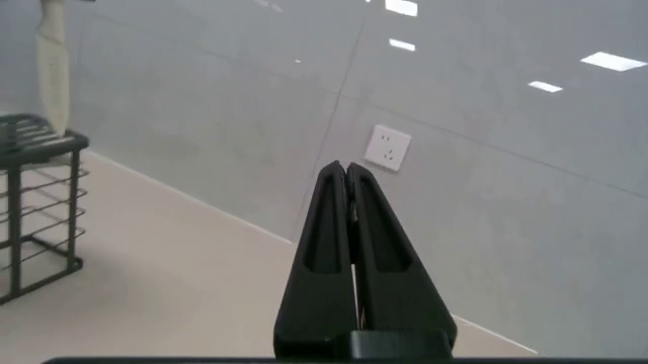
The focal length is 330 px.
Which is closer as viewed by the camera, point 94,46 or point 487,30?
point 487,30

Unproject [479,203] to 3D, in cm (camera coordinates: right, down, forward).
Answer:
(30.8, 4.5, 65.3)

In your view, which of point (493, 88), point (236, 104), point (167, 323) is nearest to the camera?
point (167, 323)

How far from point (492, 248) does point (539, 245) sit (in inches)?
3.21

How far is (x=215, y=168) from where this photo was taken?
86.1 cm

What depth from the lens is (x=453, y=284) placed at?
70.7cm

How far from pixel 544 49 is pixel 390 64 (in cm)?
26.3

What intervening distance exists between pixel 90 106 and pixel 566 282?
126.5 centimetres

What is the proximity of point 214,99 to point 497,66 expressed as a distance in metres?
0.62

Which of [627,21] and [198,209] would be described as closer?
[627,21]

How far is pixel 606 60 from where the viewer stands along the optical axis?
543 millimetres

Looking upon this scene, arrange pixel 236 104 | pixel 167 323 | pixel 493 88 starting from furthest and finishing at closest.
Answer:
pixel 236 104 > pixel 493 88 > pixel 167 323

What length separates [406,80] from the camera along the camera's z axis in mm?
650

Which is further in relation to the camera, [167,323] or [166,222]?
[166,222]

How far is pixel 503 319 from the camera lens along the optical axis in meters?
0.69

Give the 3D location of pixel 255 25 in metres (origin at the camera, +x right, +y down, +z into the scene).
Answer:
(-0.150, -0.346, 0.738)

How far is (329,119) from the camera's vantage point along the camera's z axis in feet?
2.37

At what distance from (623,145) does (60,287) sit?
0.90 metres

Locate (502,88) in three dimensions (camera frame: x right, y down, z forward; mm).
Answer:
(326, -168, 599)

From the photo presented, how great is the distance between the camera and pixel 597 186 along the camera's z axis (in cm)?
58.1

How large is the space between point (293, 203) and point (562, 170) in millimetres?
548

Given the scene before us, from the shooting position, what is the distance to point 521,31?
1.884ft

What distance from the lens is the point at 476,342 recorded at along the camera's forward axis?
66.2 centimetres
